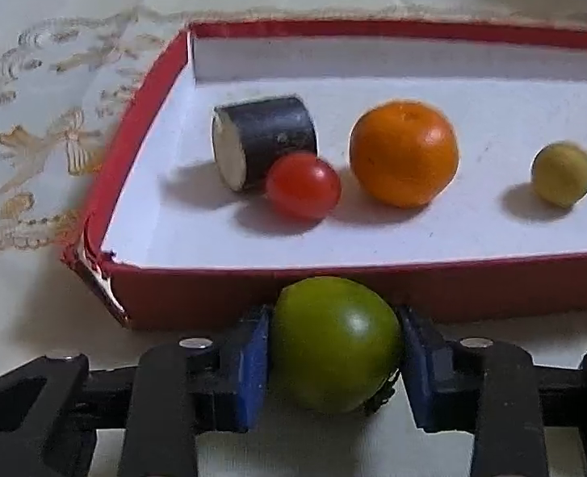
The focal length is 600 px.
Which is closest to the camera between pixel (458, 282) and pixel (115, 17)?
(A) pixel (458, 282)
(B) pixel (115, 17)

A

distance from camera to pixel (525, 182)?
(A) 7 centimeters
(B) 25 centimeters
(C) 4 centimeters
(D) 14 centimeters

B

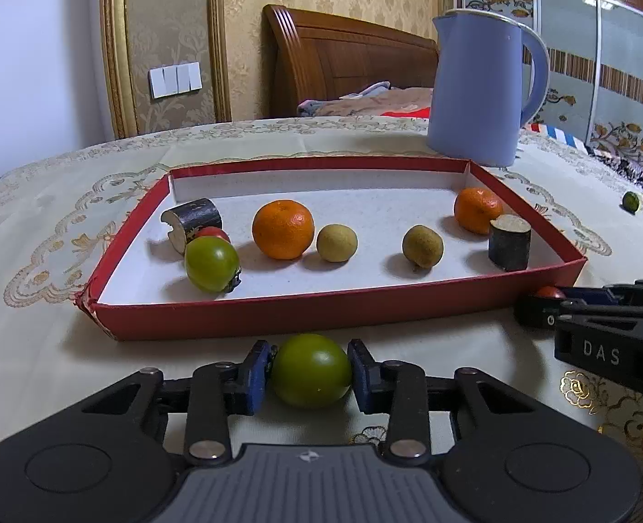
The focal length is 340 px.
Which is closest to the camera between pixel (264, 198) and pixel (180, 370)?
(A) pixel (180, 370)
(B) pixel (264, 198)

A

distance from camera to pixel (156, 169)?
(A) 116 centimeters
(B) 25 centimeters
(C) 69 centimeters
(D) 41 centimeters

D

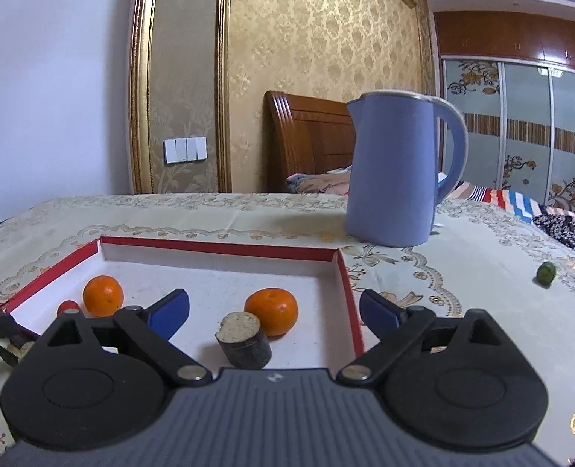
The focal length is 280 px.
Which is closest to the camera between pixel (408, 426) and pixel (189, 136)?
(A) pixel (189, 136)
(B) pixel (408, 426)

B

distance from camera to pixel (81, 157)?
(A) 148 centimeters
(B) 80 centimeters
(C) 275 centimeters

B

